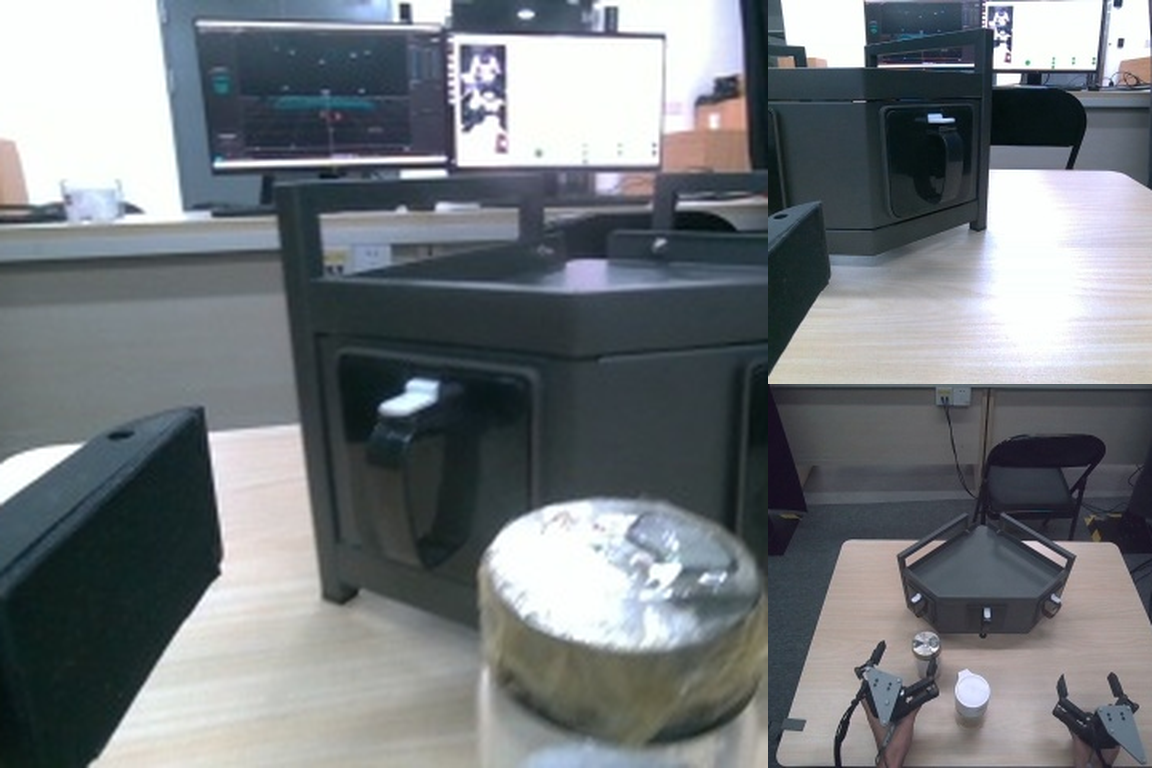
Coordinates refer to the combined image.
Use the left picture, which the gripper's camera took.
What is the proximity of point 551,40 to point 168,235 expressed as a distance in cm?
109.2

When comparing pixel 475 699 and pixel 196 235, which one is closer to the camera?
pixel 475 699

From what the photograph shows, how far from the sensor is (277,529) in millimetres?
369

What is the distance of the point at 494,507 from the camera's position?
223 mm

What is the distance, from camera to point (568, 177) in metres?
1.899

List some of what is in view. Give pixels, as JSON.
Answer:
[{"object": "jar", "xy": [622, 631]}]

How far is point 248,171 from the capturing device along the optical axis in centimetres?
183.7

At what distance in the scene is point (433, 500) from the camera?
22.1cm

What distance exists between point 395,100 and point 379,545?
1750 millimetres

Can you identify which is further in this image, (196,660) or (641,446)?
(196,660)

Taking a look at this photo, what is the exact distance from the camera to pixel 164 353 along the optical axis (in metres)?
1.623

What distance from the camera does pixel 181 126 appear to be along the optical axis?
367.3 cm

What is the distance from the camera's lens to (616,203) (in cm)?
174.7

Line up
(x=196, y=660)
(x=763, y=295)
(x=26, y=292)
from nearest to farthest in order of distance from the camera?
(x=763, y=295), (x=196, y=660), (x=26, y=292)

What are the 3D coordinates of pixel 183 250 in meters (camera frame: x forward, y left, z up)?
(1.557, 0.421, 0.285)

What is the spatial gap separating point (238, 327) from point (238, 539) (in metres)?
1.307

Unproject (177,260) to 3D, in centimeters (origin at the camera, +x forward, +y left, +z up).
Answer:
(157.2, 43.8, 26.6)

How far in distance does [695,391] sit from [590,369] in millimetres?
37
